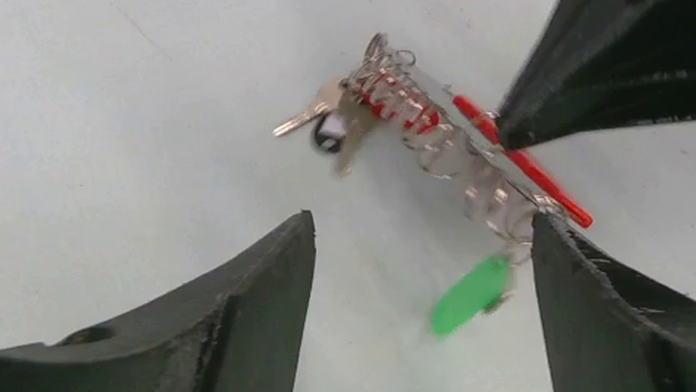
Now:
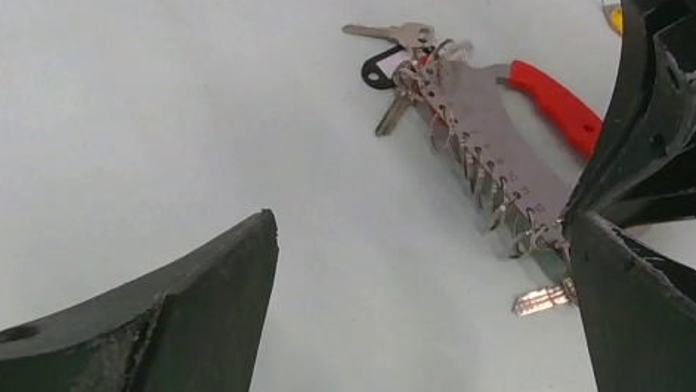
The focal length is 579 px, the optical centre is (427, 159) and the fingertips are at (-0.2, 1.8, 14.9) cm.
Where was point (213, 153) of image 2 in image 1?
[203, 188]
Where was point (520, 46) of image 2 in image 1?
[501, 69]
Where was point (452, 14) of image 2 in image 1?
[432, 40]
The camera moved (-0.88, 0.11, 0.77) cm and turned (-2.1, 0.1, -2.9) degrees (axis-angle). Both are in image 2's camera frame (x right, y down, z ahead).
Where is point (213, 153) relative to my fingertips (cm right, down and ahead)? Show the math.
In image 1: (203, 188)
Lens distortion: small
Corrected for the turn = (203, 188) rotated by (2.1, -0.1, 2.9) degrees = (201, 155)
Shift in x = 201 - 213 = -12 px
Pixels from centre = 201 - 427 = -226 px
Depth = (focal length · move right - pixels from centre · move ahead) / shift = (579 · (-0.88) - (-226) · 0.77) / (-12) = (-509.52 - (-174.02)) / (-12) = -335.5 / (-12) = 28.0 cm
Right of the camera = (x - centre x) · depth / focal length = (213 - 427) · 28.0 / 579 = -10.3 cm
Down from the camera = (y - centre y) · depth / focal length = (153 - 159) · 28.0 / 579 = -0.3 cm
From the fingertips = (right, down, depth) - fingertips = (-10.3, -0.3, 28.0) - (-0.2, 1.8, 14.9) = (-10.1, -2.1, 13.1) cm
Between the fingers? no
